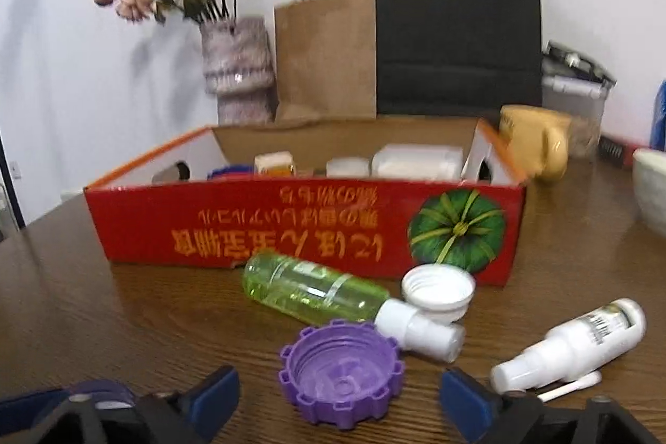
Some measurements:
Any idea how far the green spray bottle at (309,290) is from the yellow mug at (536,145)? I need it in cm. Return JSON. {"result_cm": 35.7}
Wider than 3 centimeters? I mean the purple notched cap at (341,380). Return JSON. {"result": true}
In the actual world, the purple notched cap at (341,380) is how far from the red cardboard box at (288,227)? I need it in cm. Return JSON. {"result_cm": 12.0}
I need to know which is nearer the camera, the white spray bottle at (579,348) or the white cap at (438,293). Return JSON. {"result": "white spray bottle"}
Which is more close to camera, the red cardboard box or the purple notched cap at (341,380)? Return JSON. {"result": "purple notched cap"}
